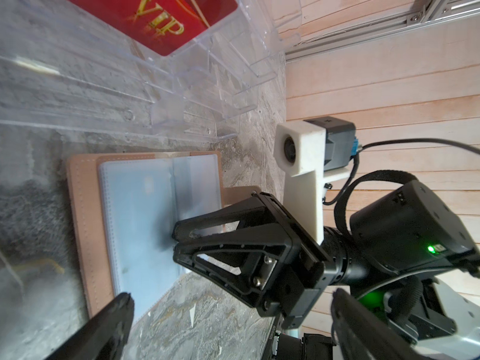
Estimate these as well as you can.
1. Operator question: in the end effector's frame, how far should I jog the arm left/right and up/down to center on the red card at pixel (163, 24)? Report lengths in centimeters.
3.4 centimeters left, 11.0 centimeters up
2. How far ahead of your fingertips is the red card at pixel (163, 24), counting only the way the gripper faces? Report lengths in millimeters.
63 millimeters
